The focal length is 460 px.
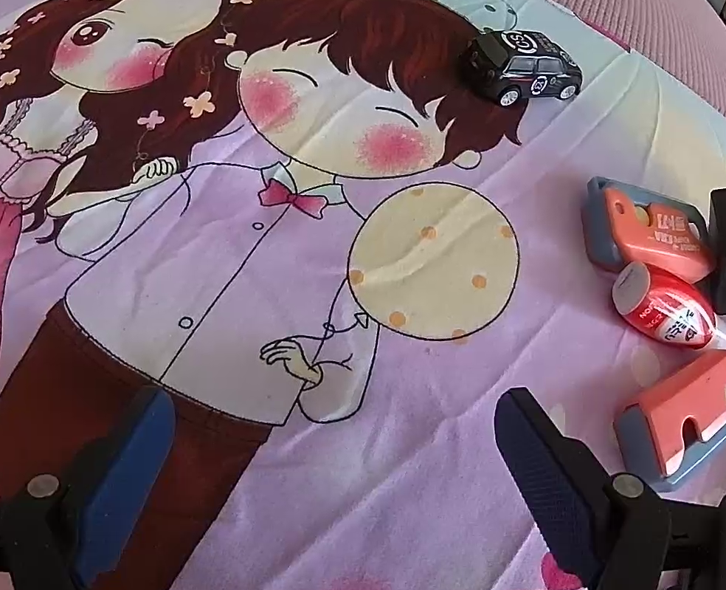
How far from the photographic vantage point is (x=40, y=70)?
0.520 ft

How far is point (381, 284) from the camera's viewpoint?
0.502 feet

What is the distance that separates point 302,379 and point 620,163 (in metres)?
0.186

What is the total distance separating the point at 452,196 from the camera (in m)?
0.171

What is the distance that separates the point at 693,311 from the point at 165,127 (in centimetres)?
22.6

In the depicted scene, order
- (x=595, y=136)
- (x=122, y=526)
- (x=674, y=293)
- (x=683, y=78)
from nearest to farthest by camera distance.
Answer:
(x=122, y=526)
(x=674, y=293)
(x=595, y=136)
(x=683, y=78)

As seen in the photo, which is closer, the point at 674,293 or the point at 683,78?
the point at 674,293

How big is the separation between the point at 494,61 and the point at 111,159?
17.0 centimetres

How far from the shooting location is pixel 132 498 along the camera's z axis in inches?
3.19

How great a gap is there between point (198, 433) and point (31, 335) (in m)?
0.066

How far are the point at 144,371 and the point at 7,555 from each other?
8.1 centimetres

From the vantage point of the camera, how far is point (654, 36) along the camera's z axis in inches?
12.00

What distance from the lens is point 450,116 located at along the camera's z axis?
184 mm

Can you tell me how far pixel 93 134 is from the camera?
15.3 cm

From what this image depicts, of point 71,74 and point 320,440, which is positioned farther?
point 71,74

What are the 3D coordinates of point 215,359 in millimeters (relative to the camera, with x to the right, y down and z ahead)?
(-44, 20, 131)

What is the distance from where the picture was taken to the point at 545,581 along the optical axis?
0.391 feet

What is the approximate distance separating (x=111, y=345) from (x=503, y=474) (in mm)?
130

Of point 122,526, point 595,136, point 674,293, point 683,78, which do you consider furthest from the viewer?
point 683,78

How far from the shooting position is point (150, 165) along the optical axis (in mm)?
154

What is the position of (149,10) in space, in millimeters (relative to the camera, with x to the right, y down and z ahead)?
(-108, -145, 180)

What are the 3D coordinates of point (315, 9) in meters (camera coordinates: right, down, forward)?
(-0.022, -0.146, 0.198)
